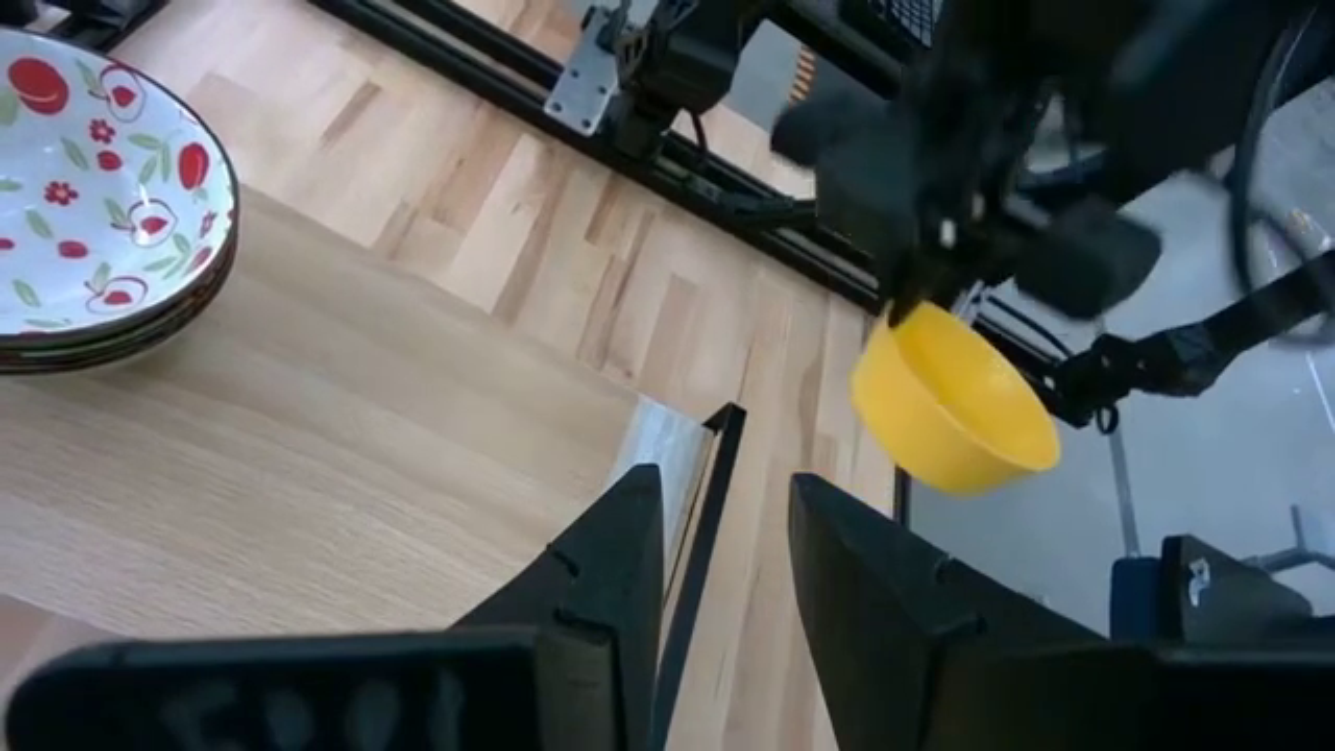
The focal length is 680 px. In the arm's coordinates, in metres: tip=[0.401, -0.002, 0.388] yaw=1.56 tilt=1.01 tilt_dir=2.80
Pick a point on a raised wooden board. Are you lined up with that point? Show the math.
Raised wooden board: at (253, 480)
Where the gripper would land if it went straight down: (450, 694)
Offset right in the picture ≈ -0.096 m
Offset up in the picture ≈ 0.075 m
Picture right, in the arm's axes = (cos(yaw), sin(yaw)) = (cos(1.56), sin(1.56)) = (0.011, 1.000)
Picture up, in the arm's axes = (-sin(yaw), cos(yaw)) = (-1.000, 0.011)
Move = offset right × picture right + offset up × picture up = -0.096 × (0.011, 1.000) + 0.075 × (-1.000, 0.011) = (-0.076, -0.095) m
Target = tip + move = (0.401, -0.002) + (-0.076, -0.095) = (0.325, -0.097) m
Distance to move = √((-0.076)² + (-0.095)²) = 0.122 m
Lined up (within 0.02 m)? 0.122 ≥ 0.02, so no
